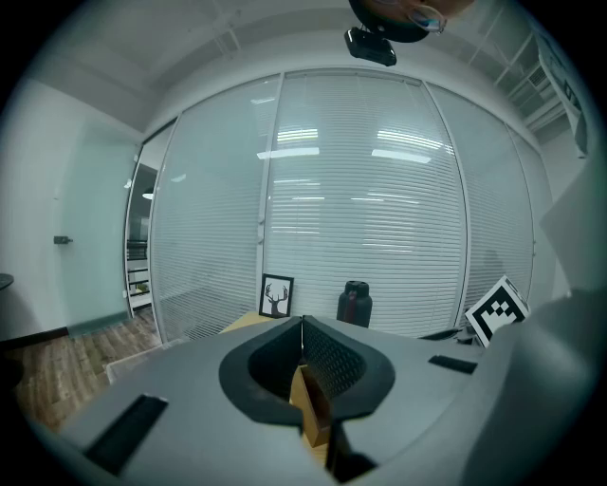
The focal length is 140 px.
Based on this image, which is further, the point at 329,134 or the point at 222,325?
the point at 222,325

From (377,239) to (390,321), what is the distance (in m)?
0.397

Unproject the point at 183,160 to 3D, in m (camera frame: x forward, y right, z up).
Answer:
(0.799, -0.911, 0.630)

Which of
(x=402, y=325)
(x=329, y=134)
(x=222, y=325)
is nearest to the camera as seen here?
(x=402, y=325)

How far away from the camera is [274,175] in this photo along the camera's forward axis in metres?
0.677

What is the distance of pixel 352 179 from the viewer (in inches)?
24.18

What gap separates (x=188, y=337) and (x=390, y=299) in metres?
1.351

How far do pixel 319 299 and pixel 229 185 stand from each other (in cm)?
76.2

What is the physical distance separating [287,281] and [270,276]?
8.6 centimetres

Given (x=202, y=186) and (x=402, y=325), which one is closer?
(x=402, y=325)

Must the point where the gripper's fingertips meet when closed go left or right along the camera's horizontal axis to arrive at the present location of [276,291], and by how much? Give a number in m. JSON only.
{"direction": "left", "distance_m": 0.137}

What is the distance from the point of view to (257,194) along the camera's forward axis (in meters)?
0.685

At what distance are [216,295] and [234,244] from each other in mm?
329

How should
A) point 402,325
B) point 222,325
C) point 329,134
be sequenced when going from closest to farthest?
point 402,325 → point 329,134 → point 222,325

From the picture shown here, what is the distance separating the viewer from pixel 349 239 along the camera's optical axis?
61.8cm

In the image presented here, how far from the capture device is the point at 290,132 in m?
0.665

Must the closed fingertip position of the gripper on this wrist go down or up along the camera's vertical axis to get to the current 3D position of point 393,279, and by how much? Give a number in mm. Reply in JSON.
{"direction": "down", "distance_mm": 108}

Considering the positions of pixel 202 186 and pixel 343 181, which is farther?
pixel 202 186

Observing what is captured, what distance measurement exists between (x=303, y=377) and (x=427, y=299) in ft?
2.254

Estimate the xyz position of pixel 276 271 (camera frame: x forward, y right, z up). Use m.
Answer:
(0.671, -0.133, -0.129)

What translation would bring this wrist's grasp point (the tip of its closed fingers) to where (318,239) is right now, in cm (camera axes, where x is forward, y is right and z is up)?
(53.1, 5.5, 7.4)

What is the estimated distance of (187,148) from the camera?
79.9 centimetres

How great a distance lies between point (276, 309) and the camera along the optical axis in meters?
0.625

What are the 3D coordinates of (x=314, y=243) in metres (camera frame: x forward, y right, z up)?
(0.644, 0.046, 0.003)

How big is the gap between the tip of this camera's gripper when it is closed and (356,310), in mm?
452

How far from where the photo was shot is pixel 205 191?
2.446 feet

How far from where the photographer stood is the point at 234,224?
705mm
